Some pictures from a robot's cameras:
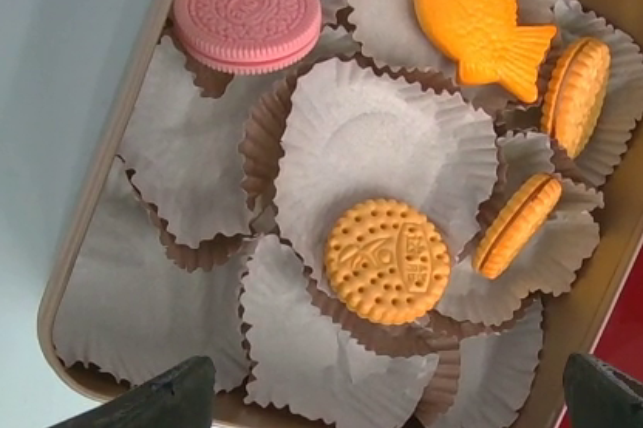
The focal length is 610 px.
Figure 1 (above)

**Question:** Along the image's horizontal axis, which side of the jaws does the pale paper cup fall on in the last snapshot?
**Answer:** Left.

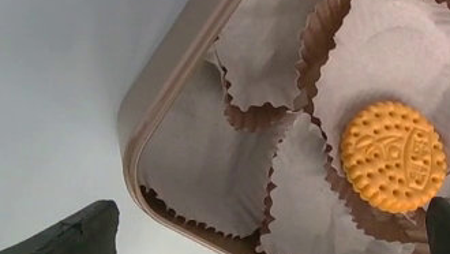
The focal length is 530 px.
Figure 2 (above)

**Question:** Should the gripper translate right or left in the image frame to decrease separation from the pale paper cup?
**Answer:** Right.

